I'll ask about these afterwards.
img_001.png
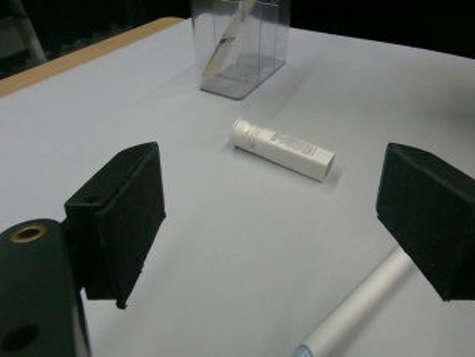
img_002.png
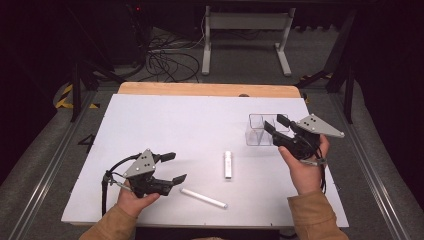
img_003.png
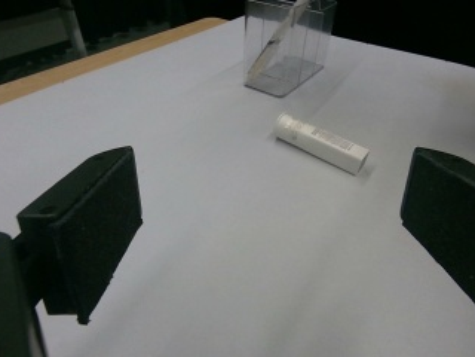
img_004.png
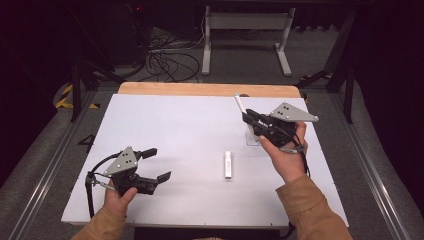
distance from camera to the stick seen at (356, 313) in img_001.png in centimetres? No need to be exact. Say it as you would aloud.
eighteen centimetres

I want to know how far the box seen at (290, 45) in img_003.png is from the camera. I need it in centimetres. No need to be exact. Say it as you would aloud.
thirty-six centimetres

